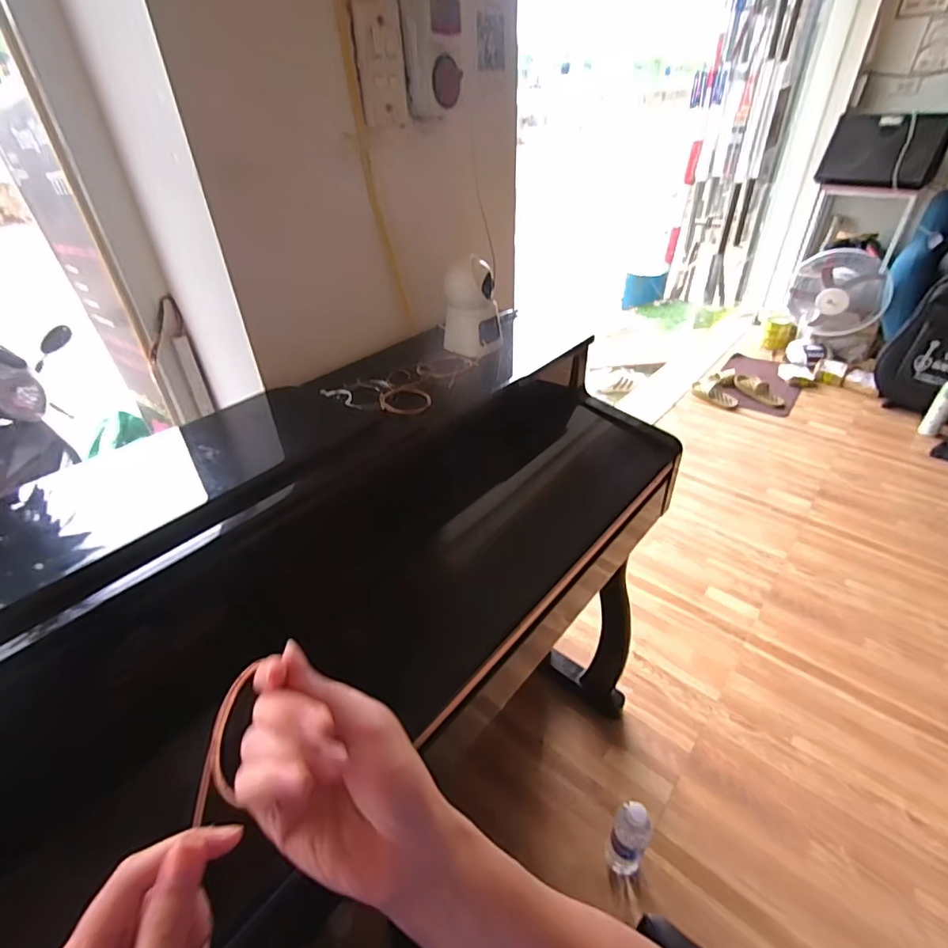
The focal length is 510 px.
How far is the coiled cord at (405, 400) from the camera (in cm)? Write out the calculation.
Edge pixels: (378, 400), (432, 400)
Real size ≈ 6.8 cm
Size in pixels = 432 - 378 = 54 px
Distance = focal length * real size / size in pixels = 510 * 6.8 / 54 = 64.2 cm
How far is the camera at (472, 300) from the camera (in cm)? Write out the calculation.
Edge pixels: (475, 255), (472, 359)
Real size ≈ 15.2 cm
Size in pixels = sqrt((475 - 472)^2 + (359 - 255)^2) = 104 px
Distance = focal length * real size / size in pixels = 510 * 15.2 / 104 = 74.5 cm
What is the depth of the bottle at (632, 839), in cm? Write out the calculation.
Edge pixels: (640, 802), (617, 876)
Real size ≈ 14.3 cm
Size in pixels = sqrt((640 - 617)^2 + (876 - 802)^2) = 77 px
Distance = focal length * real size / size in pixels = 510 * 14.3 / 77 = 94.7 cm
